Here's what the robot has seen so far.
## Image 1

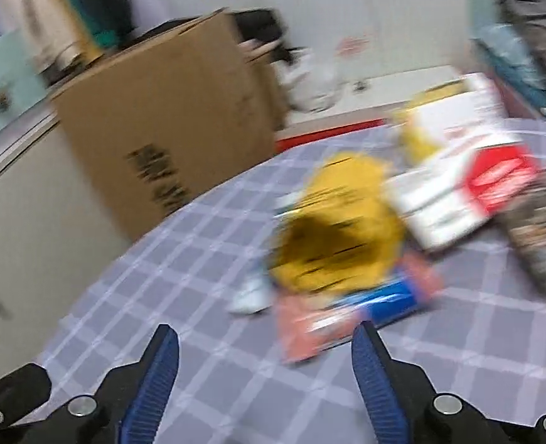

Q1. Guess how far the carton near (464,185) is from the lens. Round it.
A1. 9 inches

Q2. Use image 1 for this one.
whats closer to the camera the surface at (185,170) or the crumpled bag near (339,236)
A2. The crumpled bag near (339,236)

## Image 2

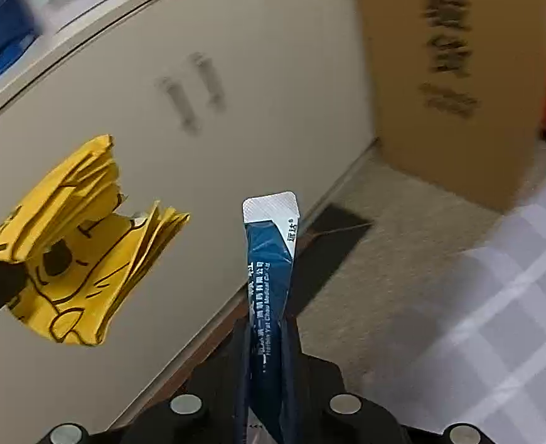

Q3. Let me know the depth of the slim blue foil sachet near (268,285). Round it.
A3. 5 inches

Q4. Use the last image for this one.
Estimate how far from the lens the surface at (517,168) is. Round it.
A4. 33 inches

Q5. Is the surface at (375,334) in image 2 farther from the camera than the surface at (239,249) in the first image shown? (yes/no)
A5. Yes

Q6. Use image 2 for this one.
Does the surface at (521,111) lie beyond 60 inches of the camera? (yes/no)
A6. No

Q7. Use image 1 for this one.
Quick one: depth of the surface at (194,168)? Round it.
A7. 37 inches

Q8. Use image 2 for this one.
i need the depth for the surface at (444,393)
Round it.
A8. 5 inches

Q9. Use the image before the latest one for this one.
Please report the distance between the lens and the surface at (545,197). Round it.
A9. 8 inches

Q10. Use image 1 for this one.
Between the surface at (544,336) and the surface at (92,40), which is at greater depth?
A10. The surface at (92,40)

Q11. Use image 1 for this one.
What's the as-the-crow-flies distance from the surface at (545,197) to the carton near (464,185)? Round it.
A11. 2 inches

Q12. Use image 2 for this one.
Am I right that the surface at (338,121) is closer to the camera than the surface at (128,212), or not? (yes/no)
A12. No

